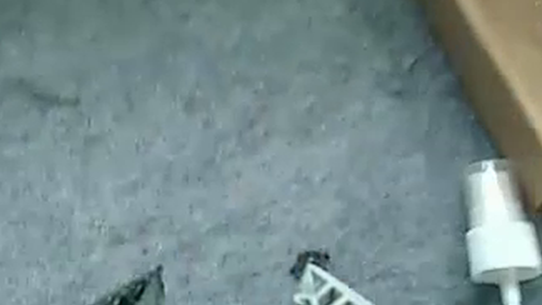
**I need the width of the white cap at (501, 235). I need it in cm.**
1.9cm

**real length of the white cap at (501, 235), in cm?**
4.4cm

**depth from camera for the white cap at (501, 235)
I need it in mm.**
255mm

